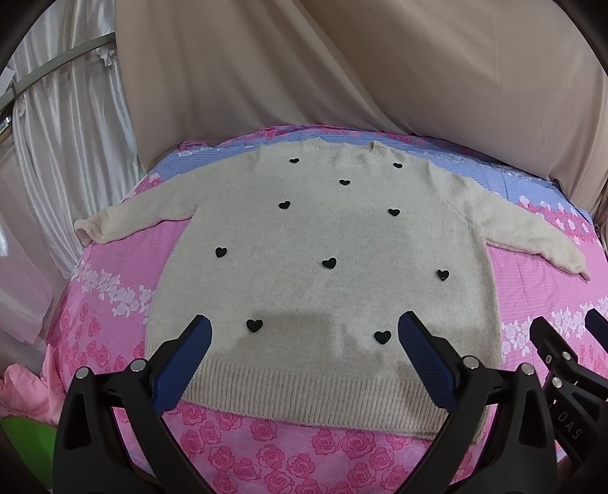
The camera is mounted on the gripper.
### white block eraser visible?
No.

### The surface at (434, 380) to the surface at (262, 178), how far? I need it in m. Round it.
0.44 metres.

### What is the distance between the camera and the sweater at (322, 242)? I need it in m. Round it. If it isn't there, say 'null'.
0.34 metres.

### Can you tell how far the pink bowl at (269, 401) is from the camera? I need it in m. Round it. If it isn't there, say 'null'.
null

